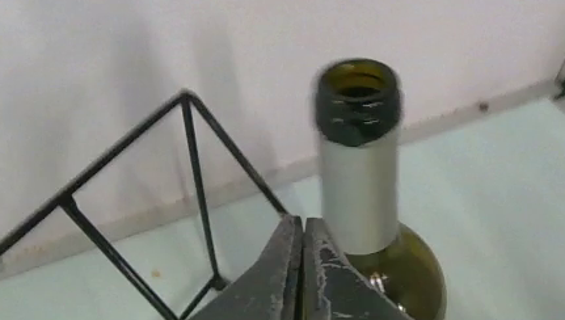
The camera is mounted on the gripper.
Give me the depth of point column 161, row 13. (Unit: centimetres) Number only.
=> 38.2
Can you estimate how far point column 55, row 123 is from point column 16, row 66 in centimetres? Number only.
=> 5.6
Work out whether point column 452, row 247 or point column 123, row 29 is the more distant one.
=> point column 452, row 247
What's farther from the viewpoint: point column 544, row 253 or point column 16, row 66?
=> point column 544, row 253
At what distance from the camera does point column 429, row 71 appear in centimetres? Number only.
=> 54.7
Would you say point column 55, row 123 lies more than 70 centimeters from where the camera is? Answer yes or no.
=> no
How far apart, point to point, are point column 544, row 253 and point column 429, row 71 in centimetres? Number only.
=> 20.1
